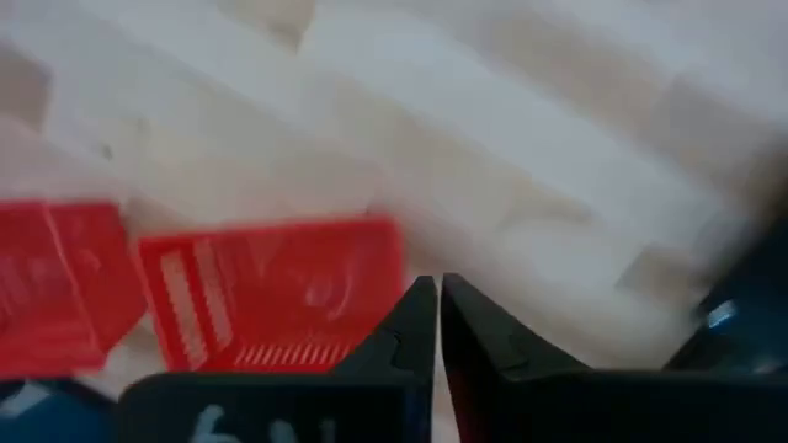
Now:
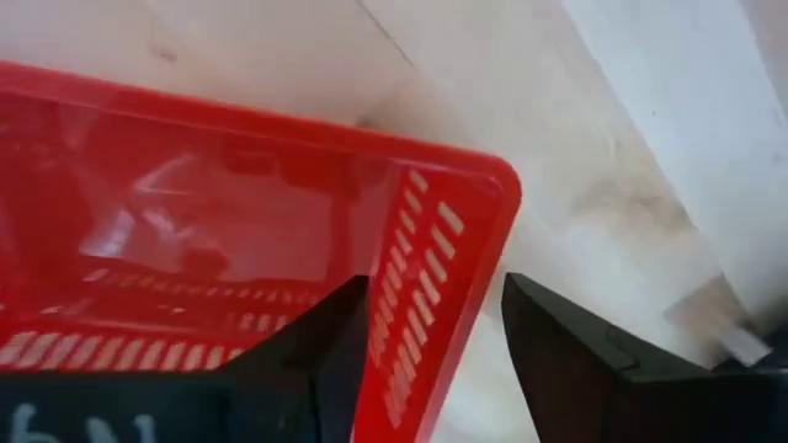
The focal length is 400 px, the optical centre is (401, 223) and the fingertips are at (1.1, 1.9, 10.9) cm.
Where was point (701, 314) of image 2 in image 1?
[655, 280]
